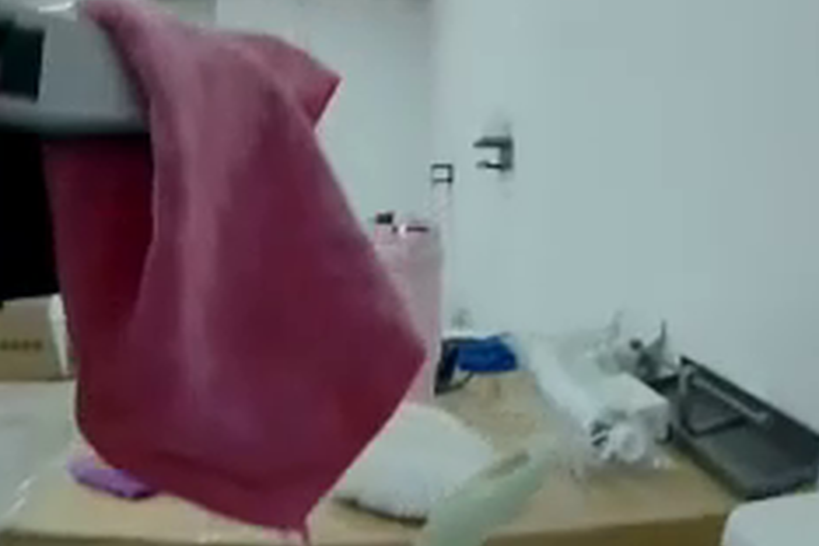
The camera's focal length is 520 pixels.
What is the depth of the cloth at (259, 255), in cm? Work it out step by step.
Real size ~ 9.3 cm
Opposite edges: (60, 282), (368, 241)
Size in the image = sqrt((368 - 60)**2 + (282 - 241)**2) = 311 px
Depth = focal length * real size / size in the image = 520 * 9.3 / 311 = 15.5 cm
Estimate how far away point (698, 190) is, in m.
0.65
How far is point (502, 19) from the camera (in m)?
1.56
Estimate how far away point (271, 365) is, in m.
0.15
